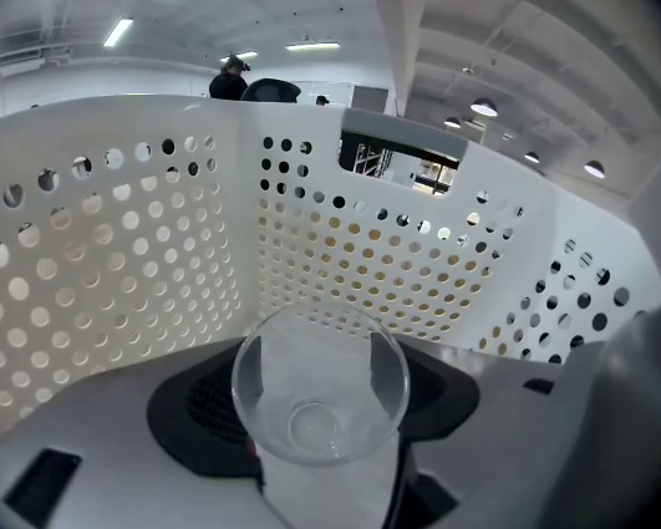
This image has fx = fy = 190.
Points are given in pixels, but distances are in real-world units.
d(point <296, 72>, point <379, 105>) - 232.3 centimetres
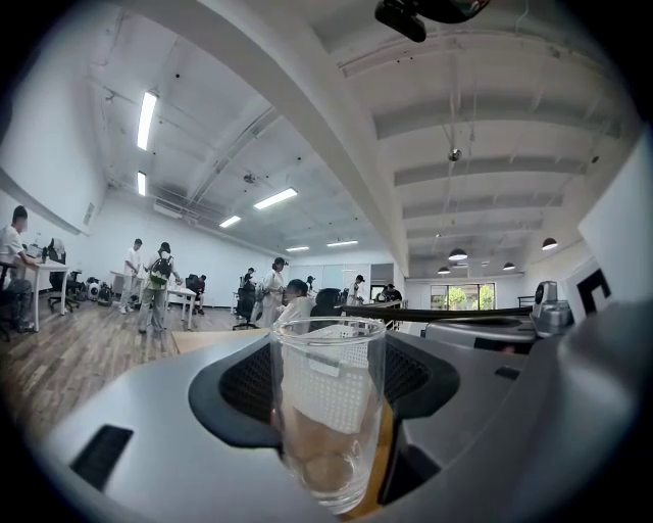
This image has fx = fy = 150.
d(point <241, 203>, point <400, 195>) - 475.9 centimetres
